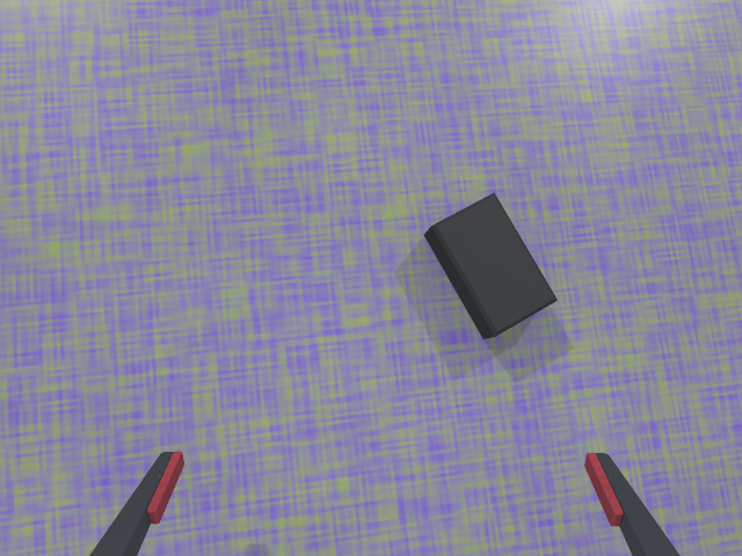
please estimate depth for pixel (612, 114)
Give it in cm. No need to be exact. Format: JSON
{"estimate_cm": 21}
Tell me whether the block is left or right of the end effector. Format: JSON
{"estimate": "right"}
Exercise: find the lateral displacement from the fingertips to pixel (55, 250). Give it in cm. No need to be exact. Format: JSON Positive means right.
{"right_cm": -10}
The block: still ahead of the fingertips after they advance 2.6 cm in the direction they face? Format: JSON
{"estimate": true}
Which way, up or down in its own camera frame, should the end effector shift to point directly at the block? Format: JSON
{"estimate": "up"}
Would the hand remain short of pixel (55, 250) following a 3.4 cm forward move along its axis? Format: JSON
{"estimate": true}
